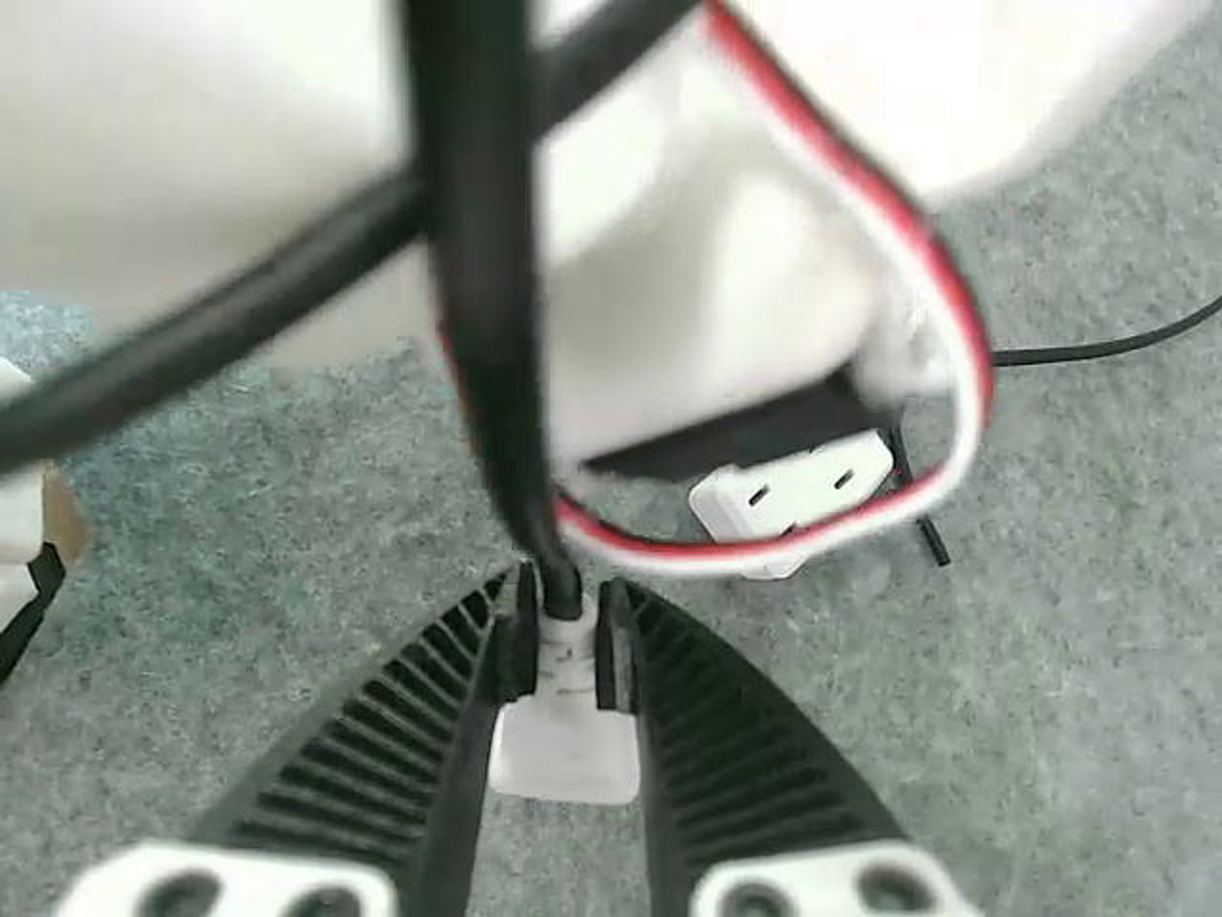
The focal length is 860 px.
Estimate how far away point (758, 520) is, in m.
0.214
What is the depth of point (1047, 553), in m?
0.252
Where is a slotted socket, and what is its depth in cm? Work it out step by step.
Location: (793, 497)
Edge pixels: (698, 515), (891, 467)
Apparent size = sqrt((891 - 698)^2 + (515 - 467)^2) = 199 px
Real size: about 5.2 cm
Distance from the camera = focal length * real size / apparent size = 860 * 5.2 / 199 = 22.5 cm
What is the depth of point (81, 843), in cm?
19.2
